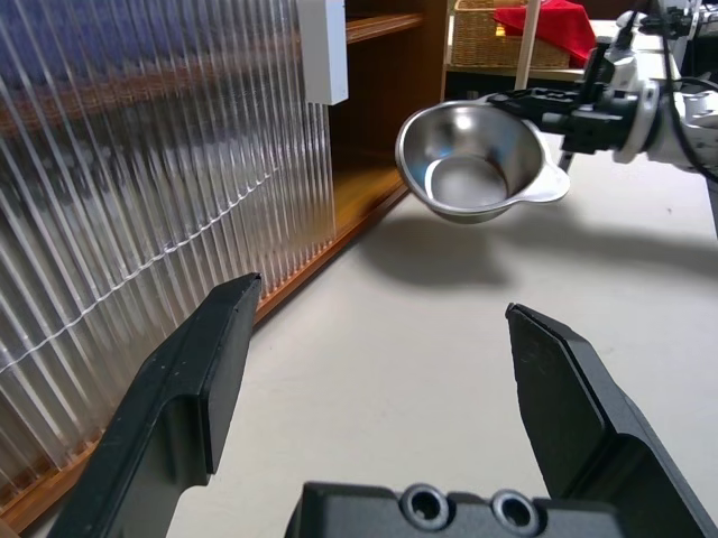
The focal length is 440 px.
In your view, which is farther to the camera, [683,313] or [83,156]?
[683,313]

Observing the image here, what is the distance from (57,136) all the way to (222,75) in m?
0.086

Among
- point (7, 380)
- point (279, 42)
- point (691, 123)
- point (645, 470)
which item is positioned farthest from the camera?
point (691, 123)

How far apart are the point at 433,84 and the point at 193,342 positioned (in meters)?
0.434

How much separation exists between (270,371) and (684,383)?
24.7 centimetres

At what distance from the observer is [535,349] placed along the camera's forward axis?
9.5 cm

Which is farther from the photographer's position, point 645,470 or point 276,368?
point 276,368

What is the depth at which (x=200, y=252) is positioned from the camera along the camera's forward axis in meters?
0.240

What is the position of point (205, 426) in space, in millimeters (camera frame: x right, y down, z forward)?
(-24, 25, 70)

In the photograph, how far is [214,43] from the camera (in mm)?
211

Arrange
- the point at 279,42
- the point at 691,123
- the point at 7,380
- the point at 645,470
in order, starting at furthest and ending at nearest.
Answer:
the point at 691,123
the point at 279,42
the point at 7,380
the point at 645,470

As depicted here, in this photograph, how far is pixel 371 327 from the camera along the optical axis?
12.00 inches

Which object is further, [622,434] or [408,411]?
[408,411]

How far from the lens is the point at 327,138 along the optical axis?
0.305 m

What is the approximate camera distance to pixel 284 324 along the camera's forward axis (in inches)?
12.20

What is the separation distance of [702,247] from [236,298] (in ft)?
1.386

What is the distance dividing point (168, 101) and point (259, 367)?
16.1 centimetres

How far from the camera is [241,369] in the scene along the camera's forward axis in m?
0.091

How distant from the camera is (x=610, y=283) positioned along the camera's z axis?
337 millimetres

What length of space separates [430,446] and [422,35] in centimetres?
37.5

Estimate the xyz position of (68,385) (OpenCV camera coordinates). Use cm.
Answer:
(-13.0, 5.2, 19.5)

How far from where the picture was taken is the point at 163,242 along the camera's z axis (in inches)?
8.59

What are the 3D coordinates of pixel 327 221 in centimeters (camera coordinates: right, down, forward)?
(-2.4, -3.8, 34.0)
